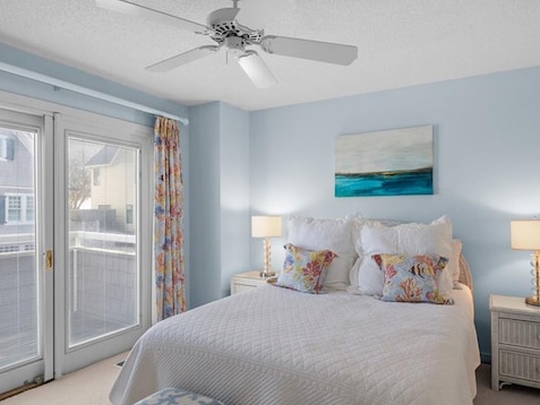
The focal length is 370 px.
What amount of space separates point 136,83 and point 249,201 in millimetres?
1731

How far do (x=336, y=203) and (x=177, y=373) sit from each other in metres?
2.38

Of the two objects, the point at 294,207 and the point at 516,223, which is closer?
the point at 516,223

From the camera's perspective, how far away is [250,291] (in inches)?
113

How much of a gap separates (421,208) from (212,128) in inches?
90.9

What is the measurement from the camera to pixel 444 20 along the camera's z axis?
2.22m

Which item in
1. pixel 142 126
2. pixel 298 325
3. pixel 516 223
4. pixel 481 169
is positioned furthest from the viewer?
pixel 142 126

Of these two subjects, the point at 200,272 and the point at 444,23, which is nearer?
the point at 444,23

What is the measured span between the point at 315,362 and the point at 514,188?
96.6 inches

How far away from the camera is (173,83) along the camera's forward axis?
3.42 meters

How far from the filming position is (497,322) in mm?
2569

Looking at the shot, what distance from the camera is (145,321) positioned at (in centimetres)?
374

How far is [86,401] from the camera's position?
2.59m

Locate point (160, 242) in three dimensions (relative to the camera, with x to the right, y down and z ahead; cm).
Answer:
(-107, 40, 363)

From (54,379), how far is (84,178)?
1.65m

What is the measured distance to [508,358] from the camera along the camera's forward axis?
8.28 feet

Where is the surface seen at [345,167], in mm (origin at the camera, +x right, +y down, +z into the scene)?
(776, -349, 3720)

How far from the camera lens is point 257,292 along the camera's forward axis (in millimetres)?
2818

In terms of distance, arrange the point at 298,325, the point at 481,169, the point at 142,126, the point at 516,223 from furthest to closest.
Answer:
the point at 142,126 > the point at 481,169 > the point at 516,223 > the point at 298,325

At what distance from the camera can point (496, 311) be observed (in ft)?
8.46

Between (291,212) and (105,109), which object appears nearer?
(105,109)

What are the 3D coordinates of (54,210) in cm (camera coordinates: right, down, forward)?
(-170, 7, 298)

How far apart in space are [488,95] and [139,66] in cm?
292
